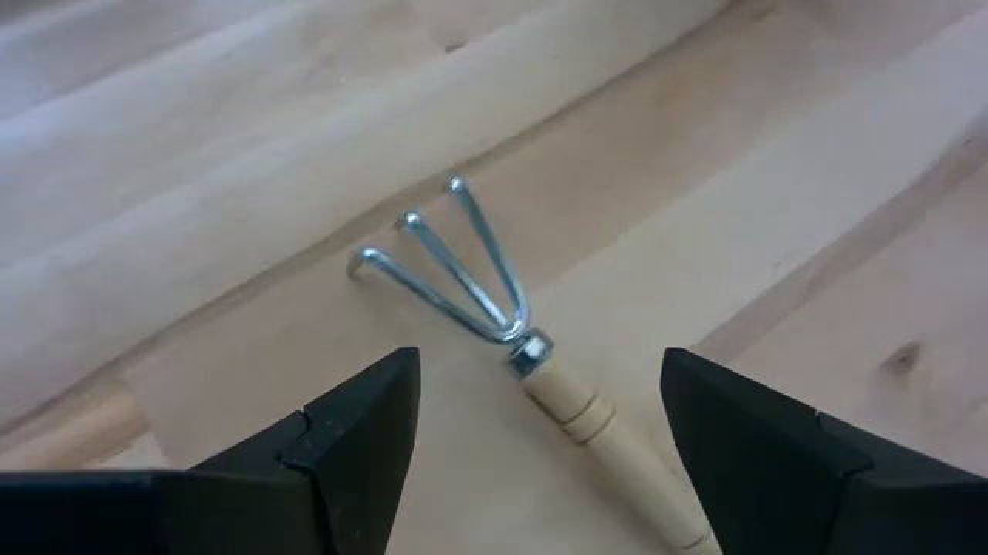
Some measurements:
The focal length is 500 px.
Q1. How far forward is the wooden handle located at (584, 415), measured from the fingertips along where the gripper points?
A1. About 25mm.

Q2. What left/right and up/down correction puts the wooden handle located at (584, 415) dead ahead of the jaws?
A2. Move 14mm right and 30mm down to align with the wooden handle located at (584, 415).

